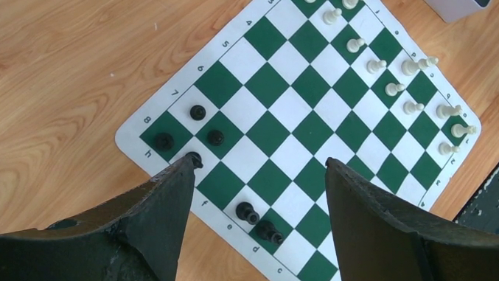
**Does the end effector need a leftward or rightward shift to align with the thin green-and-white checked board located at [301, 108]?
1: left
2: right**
2: right

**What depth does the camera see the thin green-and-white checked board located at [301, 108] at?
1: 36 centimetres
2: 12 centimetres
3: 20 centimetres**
1: 36 centimetres

